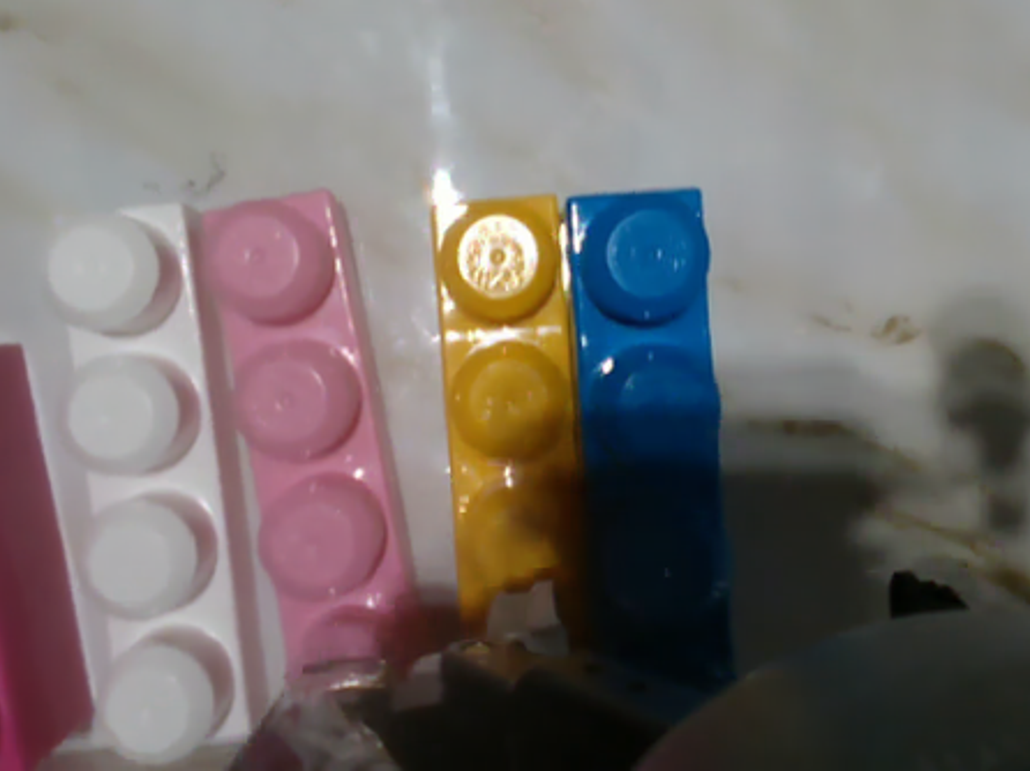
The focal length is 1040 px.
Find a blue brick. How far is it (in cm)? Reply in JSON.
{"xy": [640, 241], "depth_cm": 22.2}
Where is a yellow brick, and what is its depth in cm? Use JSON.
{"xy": [502, 241], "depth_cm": 23.6}
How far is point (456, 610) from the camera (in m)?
0.269
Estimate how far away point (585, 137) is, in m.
0.271
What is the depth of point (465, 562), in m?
0.245
